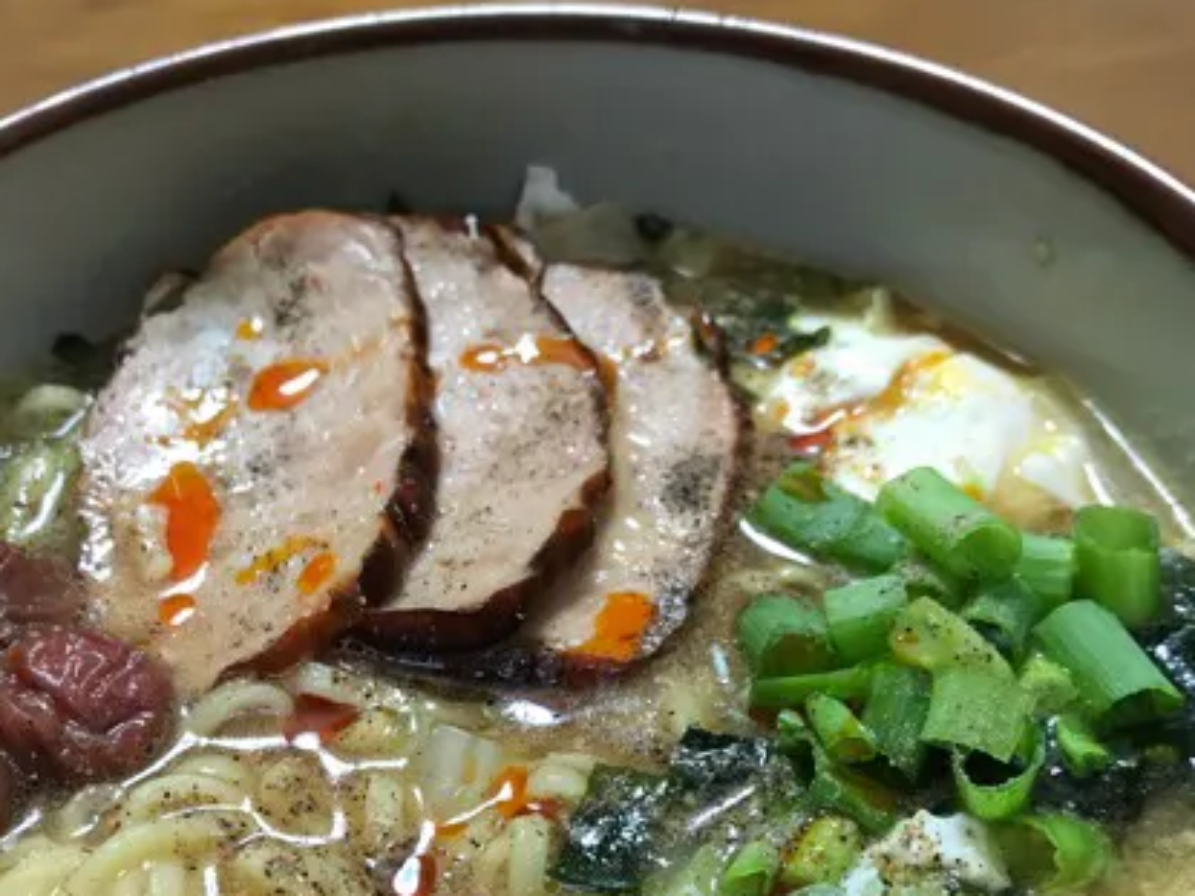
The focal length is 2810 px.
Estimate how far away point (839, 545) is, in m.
0.304
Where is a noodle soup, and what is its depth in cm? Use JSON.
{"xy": [537, 710], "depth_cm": 29.5}
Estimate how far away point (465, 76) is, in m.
0.334
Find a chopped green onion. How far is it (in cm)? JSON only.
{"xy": [827, 522], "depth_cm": 30.6}
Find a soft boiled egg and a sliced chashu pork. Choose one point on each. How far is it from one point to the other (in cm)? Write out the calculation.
Soft boiled egg: at (925, 413), depth ≈ 31.8 cm
Sliced chashu pork: at (263, 448), depth ≈ 31.6 cm
Difference in the image plane ≈ 7.5 cm
Depth difference = 31.8 − 31.6 = 0.2 cm
Distance = √(difference in the image plane² + depth difference²) = √(7.5² + 0.2²) = 7.5 cm
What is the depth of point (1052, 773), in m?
0.282
